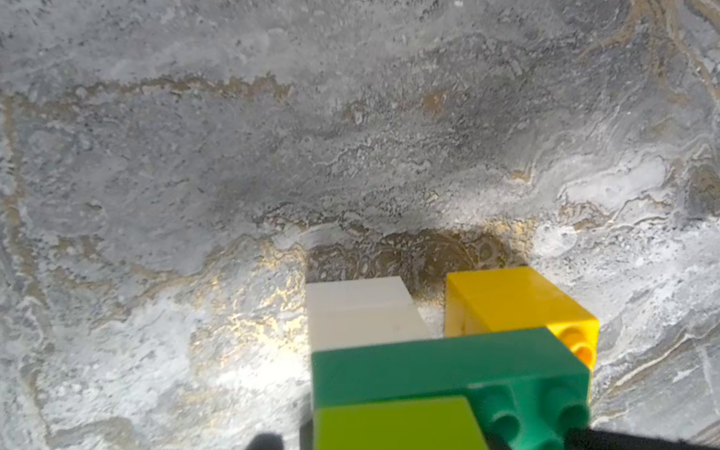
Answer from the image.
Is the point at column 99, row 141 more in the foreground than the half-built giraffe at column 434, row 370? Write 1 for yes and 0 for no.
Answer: 0
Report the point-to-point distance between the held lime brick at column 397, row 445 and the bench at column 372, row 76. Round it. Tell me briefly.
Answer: Approximately 4 in.
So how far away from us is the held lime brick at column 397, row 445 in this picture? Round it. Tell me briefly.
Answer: Roughly 3 in.
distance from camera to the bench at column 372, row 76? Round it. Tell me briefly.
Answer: 5 in or so.
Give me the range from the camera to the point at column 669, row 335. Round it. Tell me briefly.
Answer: 7 in from the camera.
